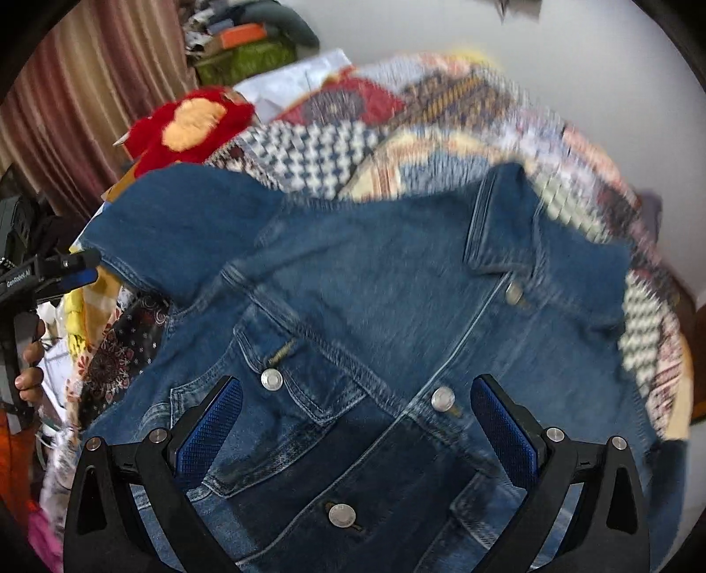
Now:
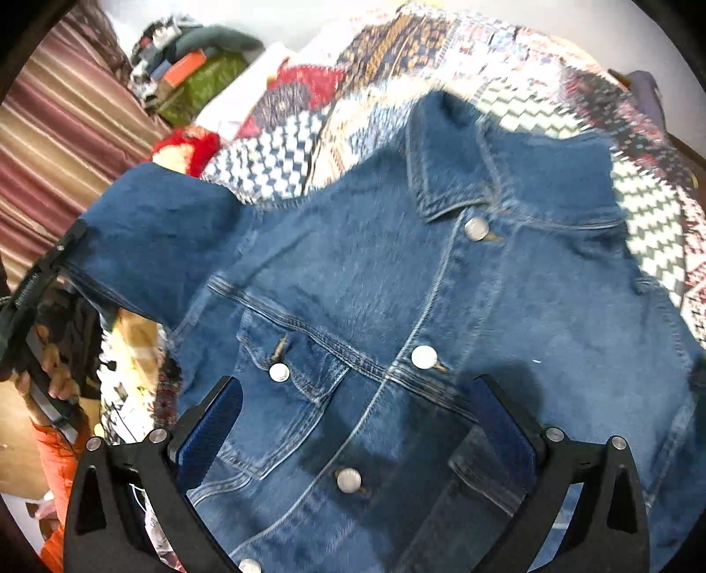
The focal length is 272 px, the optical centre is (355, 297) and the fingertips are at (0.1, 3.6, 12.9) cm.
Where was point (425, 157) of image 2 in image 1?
[489, 216]
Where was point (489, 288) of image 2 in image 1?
[511, 349]
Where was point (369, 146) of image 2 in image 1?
[422, 181]
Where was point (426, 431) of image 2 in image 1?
[431, 473]
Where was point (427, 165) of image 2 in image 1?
[490, 224]
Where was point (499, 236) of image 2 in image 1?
[529, 305]
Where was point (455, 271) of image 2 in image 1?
[486, 325]
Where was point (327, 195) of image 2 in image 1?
[376, 212]
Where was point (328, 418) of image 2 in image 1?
[327, 444]
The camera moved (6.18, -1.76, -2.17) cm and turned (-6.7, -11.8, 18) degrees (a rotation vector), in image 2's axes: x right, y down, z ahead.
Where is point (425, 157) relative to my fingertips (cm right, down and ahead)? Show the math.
In image 1: (489, 216)
Lens distortion: too large to triangulate
Depth by eye ≈ 17.8 cm
Right of the camera ≈ 5.2 cm
Down from the camera ≈ -10.4 cm
Offset = (right, down, depth) - fingertips = (5.2, -10.4, 17.8) - (0.1, 3.6, 12.9) = (5.1, -14.0, 4.9) cm
Between the fingers? no
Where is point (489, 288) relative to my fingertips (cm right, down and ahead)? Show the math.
In image 1: (511, 349)
Lens distortion: too large to triangulate
Depth by eye ≈ 17.3 cm
Right of the camera ≈ 9.3 cm
Down from the camera ≈ -0.7 cm
Offset = (right, down, depth) - fingertips = (9.3, -0.7, 17.3) - (0.1, 3.6, 12.9) = (9.2, -4.3, 4.4) cm
Between the fingers? no
